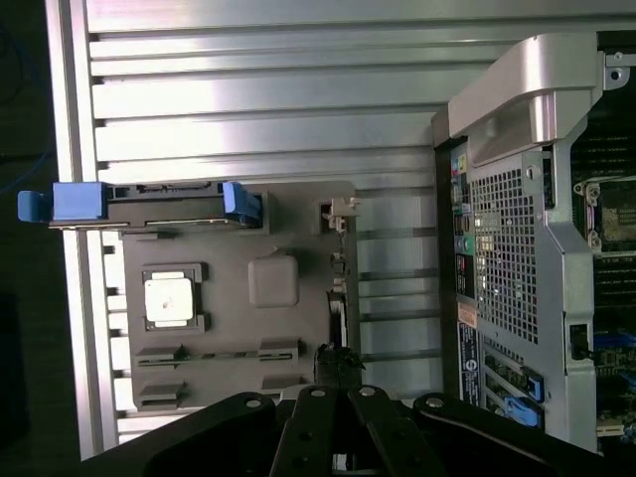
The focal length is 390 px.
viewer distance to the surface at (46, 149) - 120.4 cm
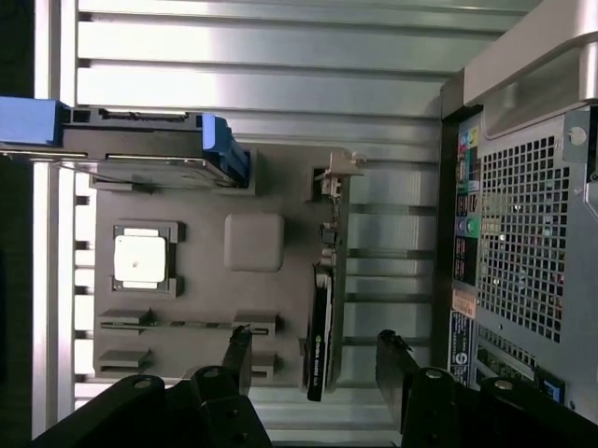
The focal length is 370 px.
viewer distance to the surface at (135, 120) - 16.8 cm
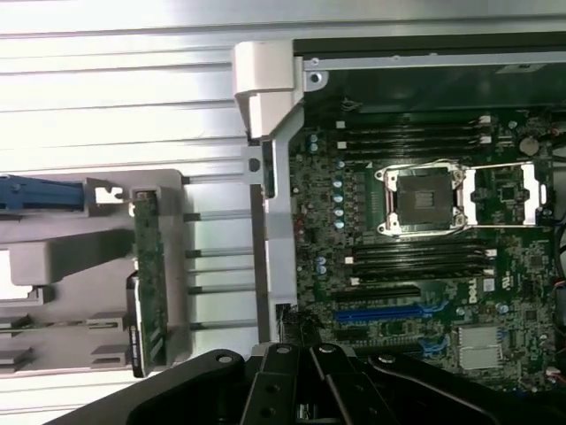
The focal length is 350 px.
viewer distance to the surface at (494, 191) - 36.6 cm
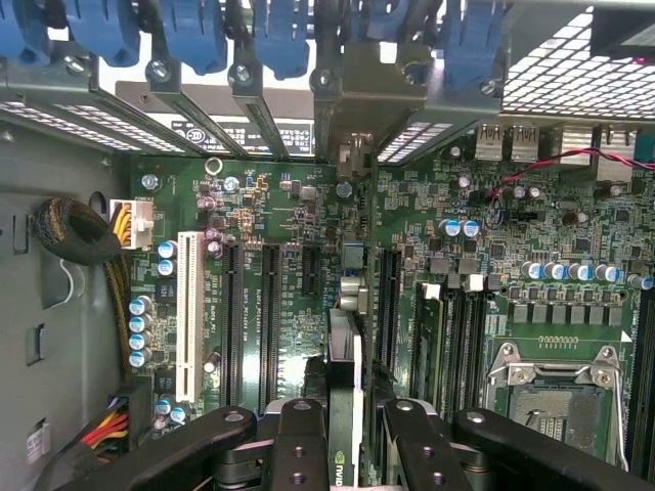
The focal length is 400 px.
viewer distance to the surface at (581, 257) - 21.5 cm
